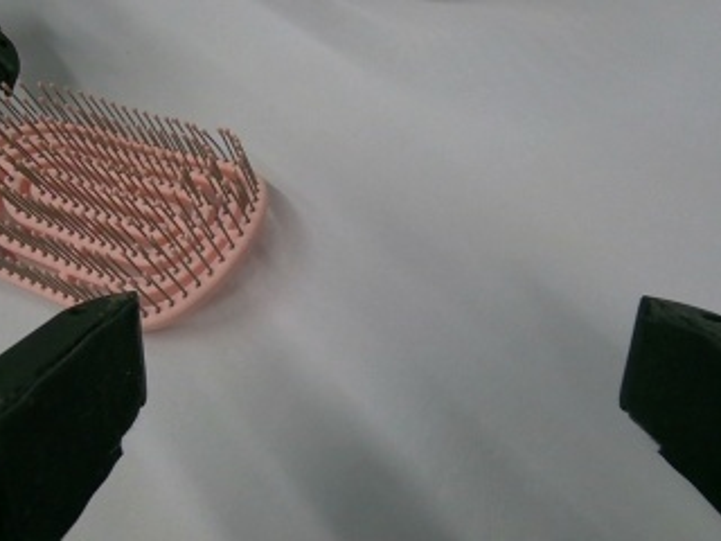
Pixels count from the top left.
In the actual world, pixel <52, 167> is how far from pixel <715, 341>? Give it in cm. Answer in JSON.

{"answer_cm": 19.8}

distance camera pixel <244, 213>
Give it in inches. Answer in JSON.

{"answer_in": 6.6}

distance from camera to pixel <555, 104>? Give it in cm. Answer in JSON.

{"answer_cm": 19.3}

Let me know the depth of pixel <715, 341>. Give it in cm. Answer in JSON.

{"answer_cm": 7.2}

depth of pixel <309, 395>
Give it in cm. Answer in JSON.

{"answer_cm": 13.9}

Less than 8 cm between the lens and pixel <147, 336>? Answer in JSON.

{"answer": false}

